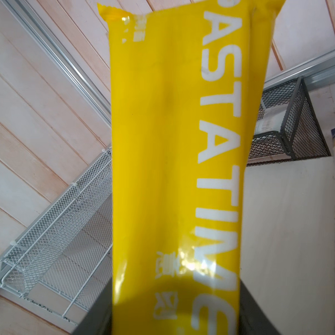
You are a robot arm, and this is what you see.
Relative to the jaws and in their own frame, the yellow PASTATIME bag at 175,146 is zero centimetres to the right, six centimetres up and zero centimetres back.
